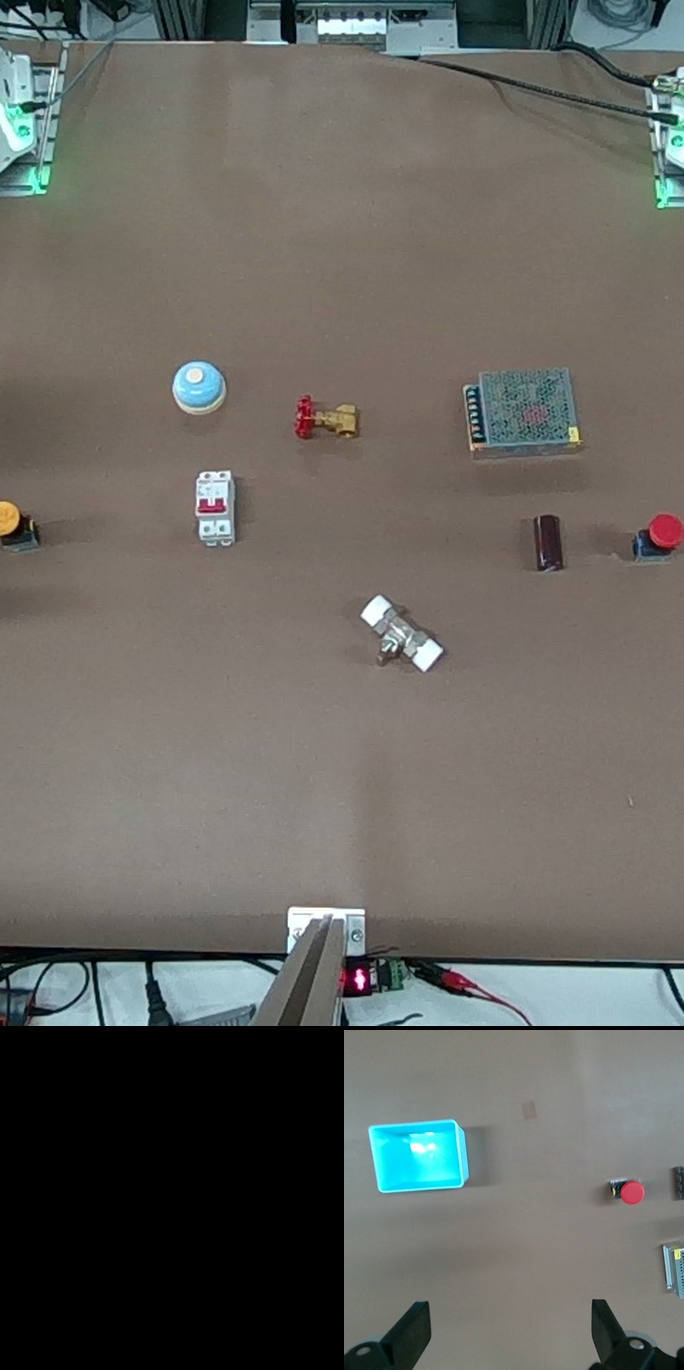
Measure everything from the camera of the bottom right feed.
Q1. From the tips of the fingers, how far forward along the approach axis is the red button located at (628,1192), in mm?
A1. 286 millimetres

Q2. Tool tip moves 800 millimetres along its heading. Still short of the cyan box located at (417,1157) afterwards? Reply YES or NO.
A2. NO

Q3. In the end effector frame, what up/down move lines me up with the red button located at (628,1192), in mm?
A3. 56 millimetres up

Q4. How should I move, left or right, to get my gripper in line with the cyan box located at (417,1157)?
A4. Left

